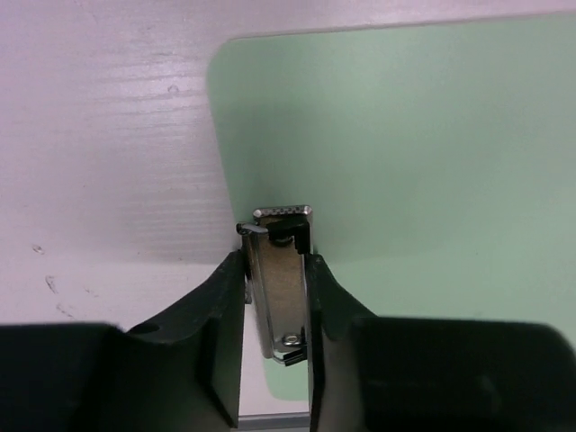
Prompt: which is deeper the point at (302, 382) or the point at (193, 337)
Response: The point at (302, 382)

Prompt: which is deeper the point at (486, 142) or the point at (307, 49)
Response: The point at (486, 142)

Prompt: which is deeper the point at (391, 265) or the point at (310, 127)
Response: The point at (391, 265)

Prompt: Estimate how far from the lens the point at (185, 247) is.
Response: 144 mm

